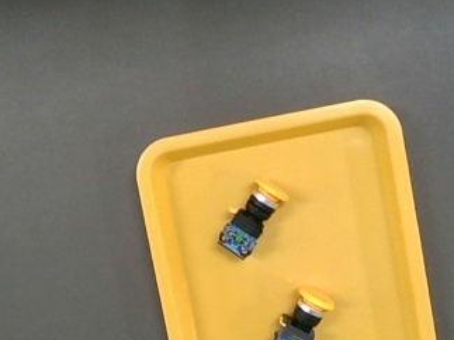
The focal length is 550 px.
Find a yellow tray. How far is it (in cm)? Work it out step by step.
Location: (343, 239)
Opposite edges: (162, 302), (423, 257)
Apparent size = √((423 - 162)² + (302 - 257)²) = 265 px
Actual size ≈ 26.6 cm
Depth = focal length · actual size / apparent size = 550 · 26.6 / 265 = 55.2 cm
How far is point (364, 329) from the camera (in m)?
0.571
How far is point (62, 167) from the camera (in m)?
0.597
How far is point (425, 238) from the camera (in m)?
0.557
